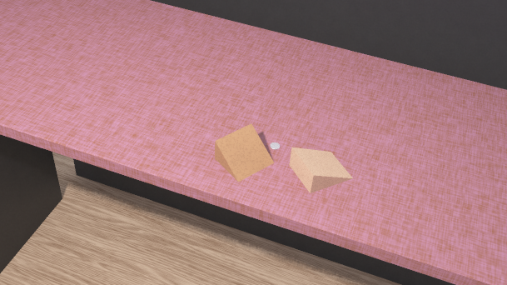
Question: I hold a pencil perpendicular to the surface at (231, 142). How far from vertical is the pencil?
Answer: Approximately 32°.

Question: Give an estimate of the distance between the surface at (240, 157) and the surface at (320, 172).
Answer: Approximately 0.146 metres.

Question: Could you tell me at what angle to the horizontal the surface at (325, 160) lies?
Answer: Approximately 27°.

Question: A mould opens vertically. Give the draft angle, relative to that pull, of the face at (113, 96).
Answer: Approximately 90°.

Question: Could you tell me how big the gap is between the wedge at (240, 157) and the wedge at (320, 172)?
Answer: Approximately 0.027 metres.

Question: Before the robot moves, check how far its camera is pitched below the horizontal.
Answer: Approximately 43°.

